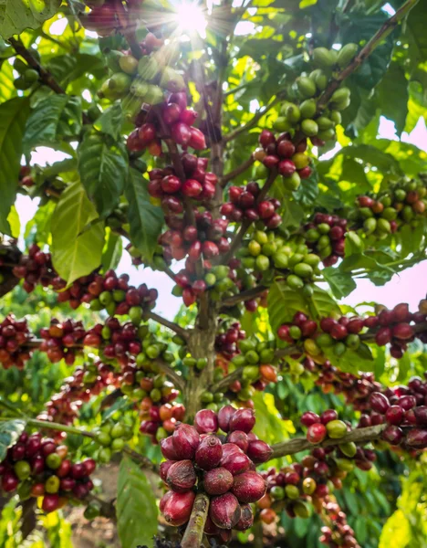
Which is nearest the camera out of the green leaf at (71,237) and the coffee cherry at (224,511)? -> The coffee cherry
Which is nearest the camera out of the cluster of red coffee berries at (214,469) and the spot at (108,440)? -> The cluster of red coffee berries at (214,469)
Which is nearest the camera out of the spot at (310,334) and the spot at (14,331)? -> The spot at (310,334)
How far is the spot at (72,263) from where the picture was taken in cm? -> 51.0 cm
